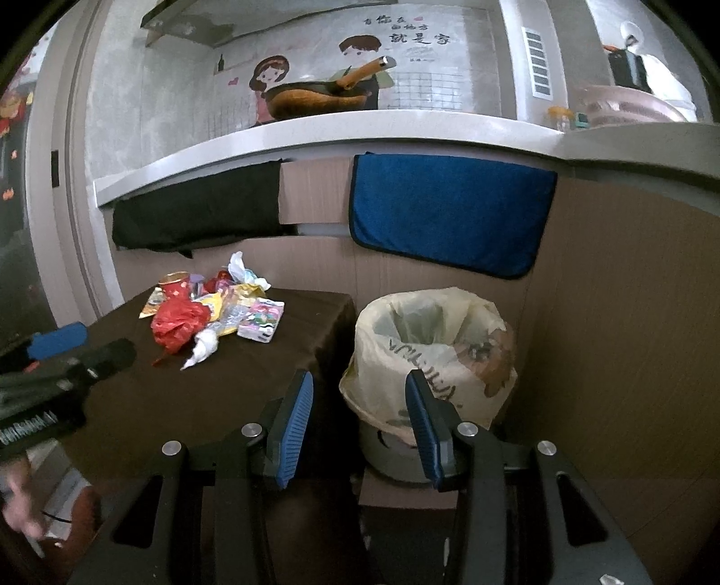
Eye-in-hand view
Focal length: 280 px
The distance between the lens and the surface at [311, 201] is 503 mm.
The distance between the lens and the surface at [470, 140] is 369 mm.
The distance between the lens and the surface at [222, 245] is 574 mm.
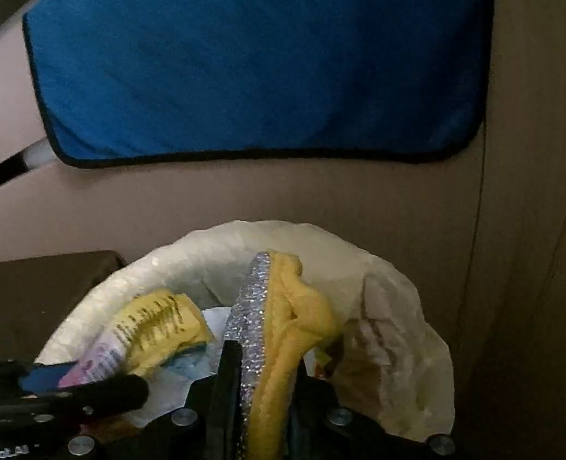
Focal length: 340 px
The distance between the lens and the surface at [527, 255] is 237 mm.
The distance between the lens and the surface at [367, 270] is 167 mm.
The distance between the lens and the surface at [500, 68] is 180 mm.
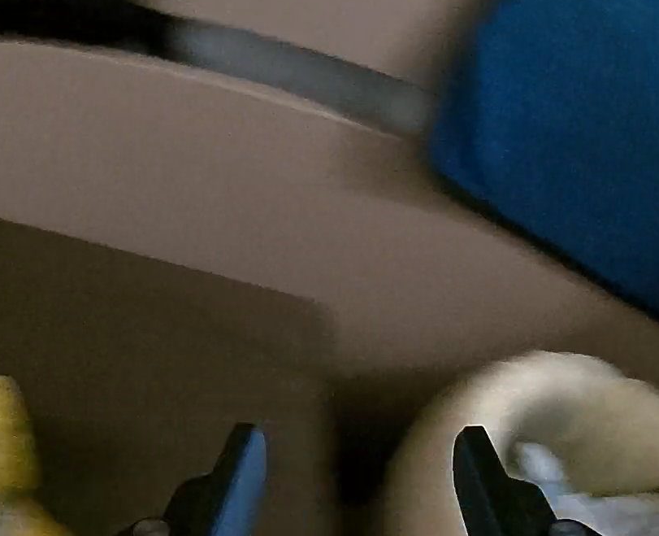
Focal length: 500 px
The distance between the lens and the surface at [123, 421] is 205 mm.
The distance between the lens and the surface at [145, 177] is 261 mm.
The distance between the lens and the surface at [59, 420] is 192 mm.
